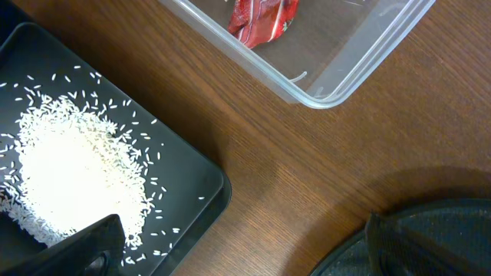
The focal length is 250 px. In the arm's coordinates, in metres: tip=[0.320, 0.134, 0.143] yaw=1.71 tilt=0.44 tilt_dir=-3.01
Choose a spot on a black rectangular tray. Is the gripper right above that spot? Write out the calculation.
Black rectangular tray: at (36, 57)
Where the gripper would land: (244, 169)
Error right in the image ≈ -0.201 m
Error up in the image ≈ 0.108 m
Image right, in the arm's axes = (cos(yaw), sin(yaw)) = (cos(1.71), sin(1.71)) = (-0.139, 0.990)
Image up, in the arm's axes = (-sin(yaw), cos(yaw)) = (-0.990, -0.139)
Move = error right × image right + error up × image up = -0.201 × (-0.139, 0.990) + 0.108 × (-0.990, -0.139) = (-0.079, -0.214) m
New position = tip + move = (0.320, 0.134) + (-0.079, -0.214) = (0.241, -0.080) m
Distance to move = √((-0.079)² + (-0.214)²) = 0.228 m
Lined up (within 0.02 m)? 0.228 ≥ 0.02, so no
